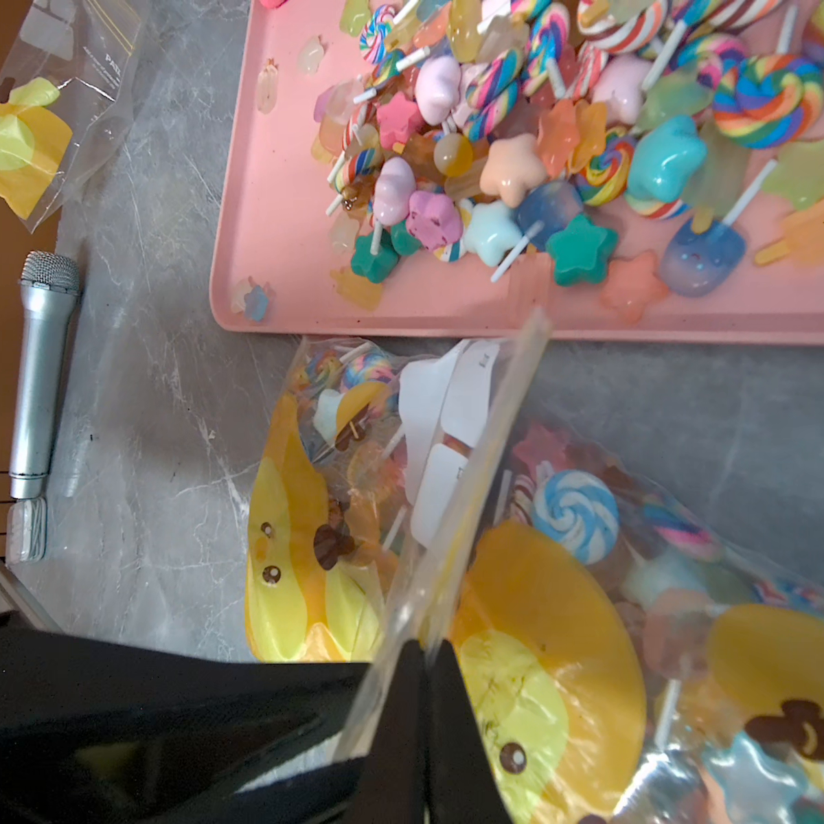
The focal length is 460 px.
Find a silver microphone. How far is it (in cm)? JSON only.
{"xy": [50, 279], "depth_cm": 45.1}
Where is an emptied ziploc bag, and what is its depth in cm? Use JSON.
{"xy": [54, 124], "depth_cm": 41.7}
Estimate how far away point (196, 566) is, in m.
0.31
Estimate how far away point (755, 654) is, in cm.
10.9
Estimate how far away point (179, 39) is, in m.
0.41
